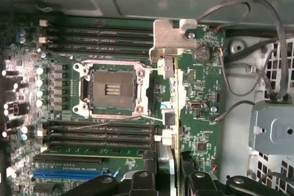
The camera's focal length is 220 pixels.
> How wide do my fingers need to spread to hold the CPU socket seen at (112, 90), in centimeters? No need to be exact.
9cm
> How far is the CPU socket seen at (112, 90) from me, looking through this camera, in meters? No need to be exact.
0.29m
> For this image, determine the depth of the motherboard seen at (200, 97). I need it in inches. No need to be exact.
11in
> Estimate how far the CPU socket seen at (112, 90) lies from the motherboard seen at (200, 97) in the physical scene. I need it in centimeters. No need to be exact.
12cm
